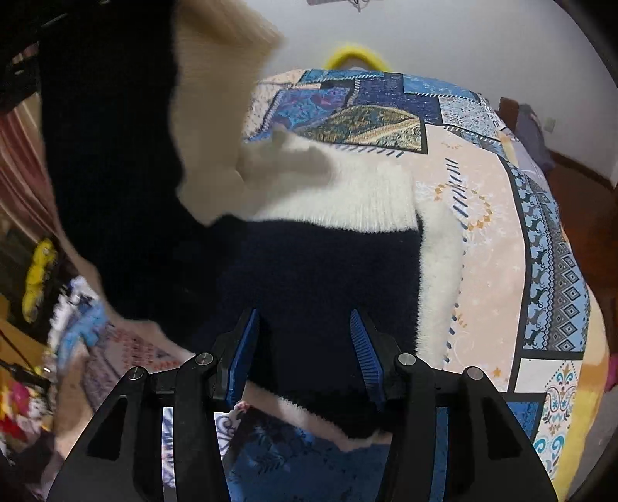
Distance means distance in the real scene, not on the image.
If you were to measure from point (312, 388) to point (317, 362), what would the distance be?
0.013m

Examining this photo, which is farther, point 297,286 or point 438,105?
point 438,105

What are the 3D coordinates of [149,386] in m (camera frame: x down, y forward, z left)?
(0.045, 0.061, 0.052)

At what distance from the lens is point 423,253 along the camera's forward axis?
5.60 inches

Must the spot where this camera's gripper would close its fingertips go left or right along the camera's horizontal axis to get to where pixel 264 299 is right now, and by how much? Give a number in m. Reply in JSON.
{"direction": "left", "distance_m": 0.021}

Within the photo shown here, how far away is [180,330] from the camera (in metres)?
0.124

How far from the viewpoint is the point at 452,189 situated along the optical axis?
171mm

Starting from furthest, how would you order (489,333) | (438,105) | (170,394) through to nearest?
(438,105), (489,333), (170,394)

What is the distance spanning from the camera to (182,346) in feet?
0.393

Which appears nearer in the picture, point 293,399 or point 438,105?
point 293,399

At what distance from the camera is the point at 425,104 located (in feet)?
1.239

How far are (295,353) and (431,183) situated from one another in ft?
0.578

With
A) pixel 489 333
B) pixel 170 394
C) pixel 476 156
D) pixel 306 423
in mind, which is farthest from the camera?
pixel 476 156

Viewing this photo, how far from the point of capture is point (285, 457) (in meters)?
0.093

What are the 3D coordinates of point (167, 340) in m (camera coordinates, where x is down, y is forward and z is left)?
(0.052, 0.124, 0.083)

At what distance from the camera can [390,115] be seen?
271mm

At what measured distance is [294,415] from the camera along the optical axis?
0.327 feet

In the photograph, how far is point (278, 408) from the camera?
10.2 centimetres

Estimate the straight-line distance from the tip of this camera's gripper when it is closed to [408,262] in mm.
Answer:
73

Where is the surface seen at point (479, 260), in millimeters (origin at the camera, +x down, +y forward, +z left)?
(3, 141, -132)

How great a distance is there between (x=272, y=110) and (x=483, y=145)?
469 millimetres

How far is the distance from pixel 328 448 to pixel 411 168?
231mm

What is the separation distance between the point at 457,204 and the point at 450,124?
0.297m

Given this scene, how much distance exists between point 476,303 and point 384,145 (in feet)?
0.605

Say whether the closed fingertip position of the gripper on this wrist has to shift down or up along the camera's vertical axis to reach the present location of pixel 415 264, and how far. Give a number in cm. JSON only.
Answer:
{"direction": "up", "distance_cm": 3.1}

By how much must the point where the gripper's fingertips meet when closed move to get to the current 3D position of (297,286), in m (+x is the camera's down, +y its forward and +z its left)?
(-0.020, 0.002, 0.003)

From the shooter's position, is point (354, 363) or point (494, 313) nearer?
point (354, 363)
